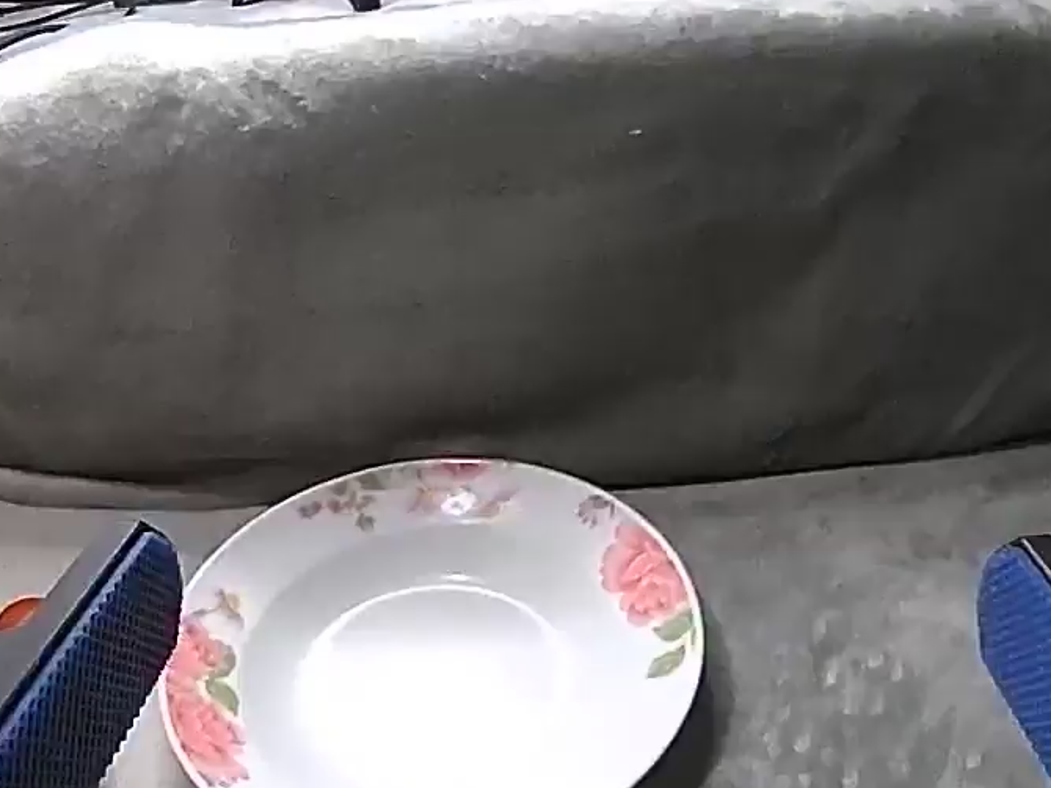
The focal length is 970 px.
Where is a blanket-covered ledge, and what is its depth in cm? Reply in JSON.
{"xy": [410, 212], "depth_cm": 34.0}
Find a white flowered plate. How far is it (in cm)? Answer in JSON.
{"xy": [433, 660], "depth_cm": 31.4}
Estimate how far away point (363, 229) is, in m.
0.341
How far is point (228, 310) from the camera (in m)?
0.350
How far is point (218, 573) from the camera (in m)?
0.322
